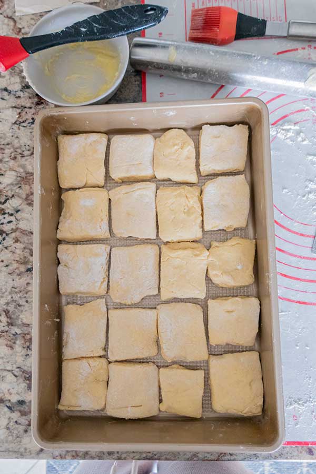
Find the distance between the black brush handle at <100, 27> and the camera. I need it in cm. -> 60.5
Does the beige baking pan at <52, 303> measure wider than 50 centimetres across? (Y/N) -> N
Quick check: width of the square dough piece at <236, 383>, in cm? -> 6.5
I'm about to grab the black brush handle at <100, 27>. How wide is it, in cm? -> 2.4
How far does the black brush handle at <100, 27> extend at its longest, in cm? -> 14.9
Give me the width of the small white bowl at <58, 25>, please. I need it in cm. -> 11.2
